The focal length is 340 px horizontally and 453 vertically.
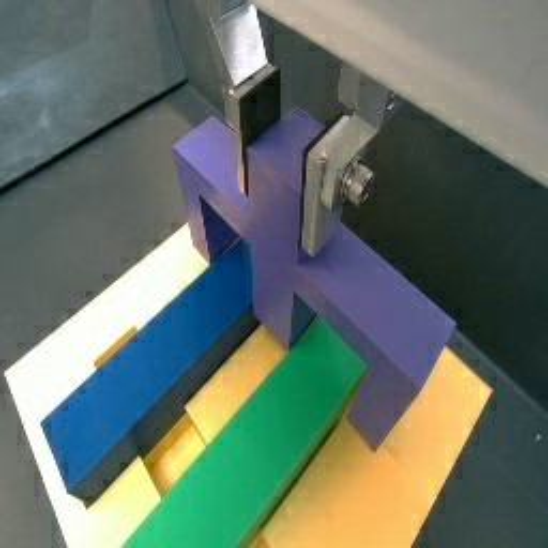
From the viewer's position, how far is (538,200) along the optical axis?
0.729 feet

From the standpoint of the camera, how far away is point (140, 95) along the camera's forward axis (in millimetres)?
449

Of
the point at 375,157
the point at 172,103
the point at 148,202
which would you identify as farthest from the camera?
the point at 172,103

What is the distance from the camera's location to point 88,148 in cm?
41.7

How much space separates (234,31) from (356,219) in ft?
0.81

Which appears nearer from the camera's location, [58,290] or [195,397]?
[195,397]

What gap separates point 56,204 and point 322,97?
0.993ft

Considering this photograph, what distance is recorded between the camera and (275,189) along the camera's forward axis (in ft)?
0.46

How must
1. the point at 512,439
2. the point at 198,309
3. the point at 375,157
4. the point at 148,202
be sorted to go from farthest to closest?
the point at 148,202 > the point at 375,157 > the point at 512,439 > the point at 198,309

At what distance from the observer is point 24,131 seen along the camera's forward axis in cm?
38.9

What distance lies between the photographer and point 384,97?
98 millimetres

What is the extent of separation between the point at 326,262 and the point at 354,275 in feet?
0.04

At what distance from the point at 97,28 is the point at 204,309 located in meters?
0.38

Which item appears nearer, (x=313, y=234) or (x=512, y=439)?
(x=313, y=234)

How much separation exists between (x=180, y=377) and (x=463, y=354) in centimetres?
23.6

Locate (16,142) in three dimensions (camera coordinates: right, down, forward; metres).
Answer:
(-0.293, -0.115, 0.385)

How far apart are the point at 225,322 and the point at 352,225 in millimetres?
194

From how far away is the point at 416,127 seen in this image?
0.887ft

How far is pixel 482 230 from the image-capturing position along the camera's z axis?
0.26 m

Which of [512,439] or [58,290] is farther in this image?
[58,290]

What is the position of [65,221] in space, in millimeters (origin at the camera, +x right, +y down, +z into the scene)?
(-220, -42, 360)

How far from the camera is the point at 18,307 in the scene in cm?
31.1

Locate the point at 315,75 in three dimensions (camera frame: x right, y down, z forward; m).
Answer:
(0.046, -0.144, 0.323)
